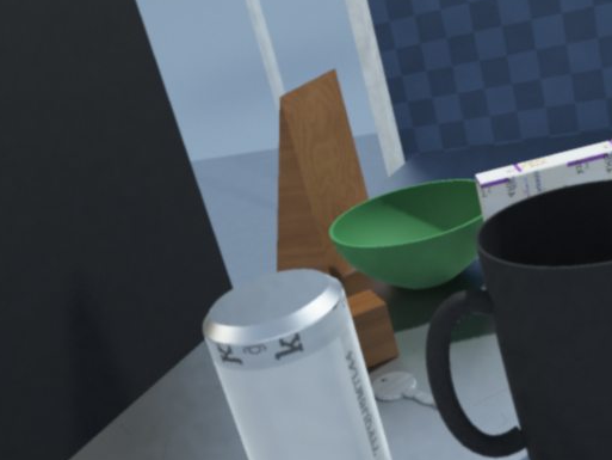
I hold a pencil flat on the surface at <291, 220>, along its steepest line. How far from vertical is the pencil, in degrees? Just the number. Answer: 0
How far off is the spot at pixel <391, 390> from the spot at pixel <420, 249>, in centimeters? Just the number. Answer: 11.2
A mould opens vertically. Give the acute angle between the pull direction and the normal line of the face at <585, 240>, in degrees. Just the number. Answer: 89
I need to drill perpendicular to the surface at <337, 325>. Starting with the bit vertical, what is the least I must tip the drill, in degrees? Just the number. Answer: 90
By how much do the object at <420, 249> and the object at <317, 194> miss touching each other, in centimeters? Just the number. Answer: 1.3
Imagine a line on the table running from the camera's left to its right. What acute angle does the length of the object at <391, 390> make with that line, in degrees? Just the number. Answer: 63
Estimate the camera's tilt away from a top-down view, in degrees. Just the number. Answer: 72
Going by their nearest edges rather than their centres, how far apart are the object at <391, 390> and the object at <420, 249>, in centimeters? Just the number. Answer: 9.0
